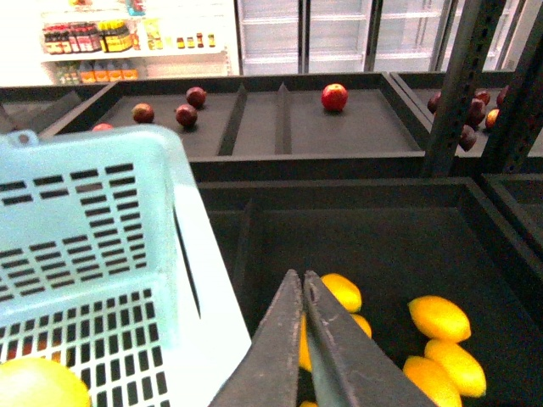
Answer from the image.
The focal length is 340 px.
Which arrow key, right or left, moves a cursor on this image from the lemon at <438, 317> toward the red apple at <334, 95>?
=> left
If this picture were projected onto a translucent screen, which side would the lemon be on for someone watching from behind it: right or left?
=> left
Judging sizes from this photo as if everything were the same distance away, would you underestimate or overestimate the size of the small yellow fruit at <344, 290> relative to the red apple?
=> overestimate
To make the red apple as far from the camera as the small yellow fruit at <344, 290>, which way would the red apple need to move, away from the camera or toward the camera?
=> toward the camera
